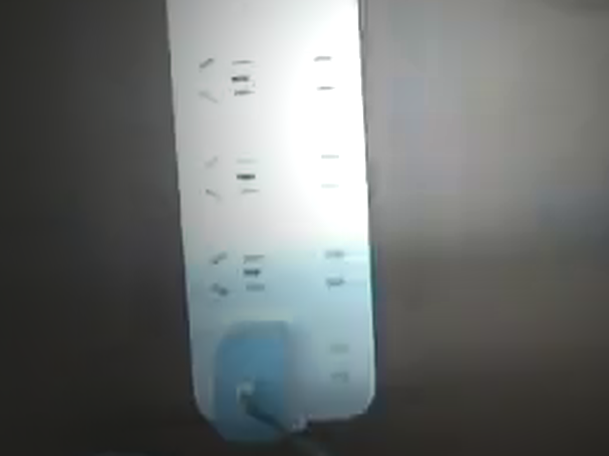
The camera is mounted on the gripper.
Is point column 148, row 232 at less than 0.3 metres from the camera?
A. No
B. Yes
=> A
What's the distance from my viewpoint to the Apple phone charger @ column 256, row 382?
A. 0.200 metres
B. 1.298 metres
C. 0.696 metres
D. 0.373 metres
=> D
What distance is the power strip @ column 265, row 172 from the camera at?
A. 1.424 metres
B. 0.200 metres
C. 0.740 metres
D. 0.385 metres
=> D
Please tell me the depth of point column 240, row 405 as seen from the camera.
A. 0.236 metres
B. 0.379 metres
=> B
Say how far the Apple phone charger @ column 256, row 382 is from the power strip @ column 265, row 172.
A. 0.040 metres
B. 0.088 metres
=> B
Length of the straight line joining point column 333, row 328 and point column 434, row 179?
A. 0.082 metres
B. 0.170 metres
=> A
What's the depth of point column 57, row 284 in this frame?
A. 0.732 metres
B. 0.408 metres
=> B
